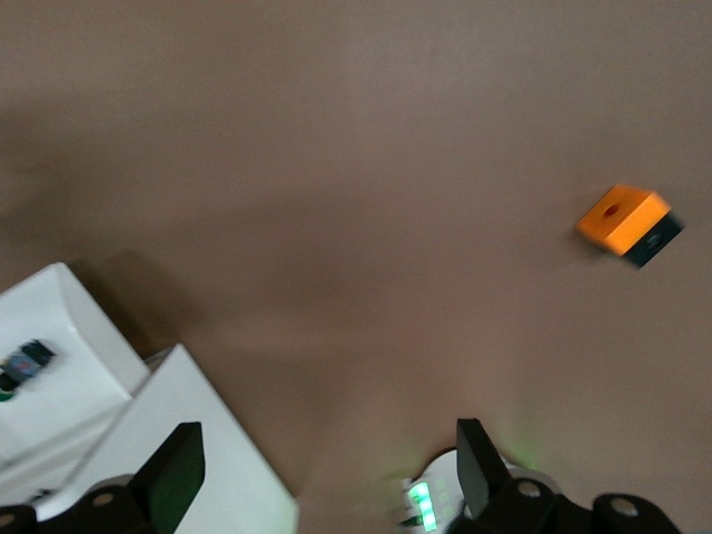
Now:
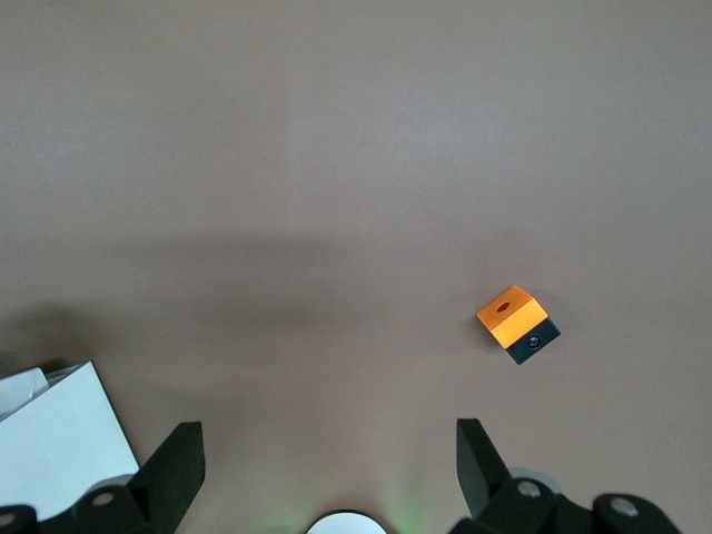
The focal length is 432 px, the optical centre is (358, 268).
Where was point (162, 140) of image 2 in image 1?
[211, 92]
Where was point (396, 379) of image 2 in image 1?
[498, 308]
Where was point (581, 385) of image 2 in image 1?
[697, 281]
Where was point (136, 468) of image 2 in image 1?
[246, 439]
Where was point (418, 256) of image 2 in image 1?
[509, 171]
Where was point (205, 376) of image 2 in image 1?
[299, 338]
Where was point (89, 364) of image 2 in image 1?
[180, 346]
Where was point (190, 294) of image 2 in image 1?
[270, 255]
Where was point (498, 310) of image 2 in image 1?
[606, 215]
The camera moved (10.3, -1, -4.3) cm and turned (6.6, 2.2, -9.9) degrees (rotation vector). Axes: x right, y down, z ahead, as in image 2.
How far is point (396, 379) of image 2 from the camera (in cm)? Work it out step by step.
Same point in image 1: (498, 308)
Lens distortion: small
With the camera's turn undone = (498, 308) rotated by (-6.6, -2.2, 9.9) degrees = (469, 380)
Shift in x = 469 - 396 = 73 px
Pixels from centre = 469 - 358 = 111 px
Depth = (focal length · move right - pixels from centre · move ahead) / shift = (432 · 10.3 - 111 · (-4.3)) / 73 = (4449.6 - (-477.3)) / 73 = 4926.9 / 73 = 67.5 cm
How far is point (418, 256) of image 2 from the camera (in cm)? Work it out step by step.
Same point in image 1: (509, 171)
Lens distortion: small
With the camera's turn undone = (509, 171) rotated by (-6.6, -2.2, 9.9) degrees = (498, 248)
Shift in x = 498 - 418 = 80 px
Pixels from centre = 498 - 358 = 140 px
Depth = (focal length · move right - pixels from centre · move ahead) / shift = (432 · 10.3 - 140 · (-4.3)) / 80 = (4449.6 - (-602)) / 80 = 5051.6 / 80 = 63.1 cm
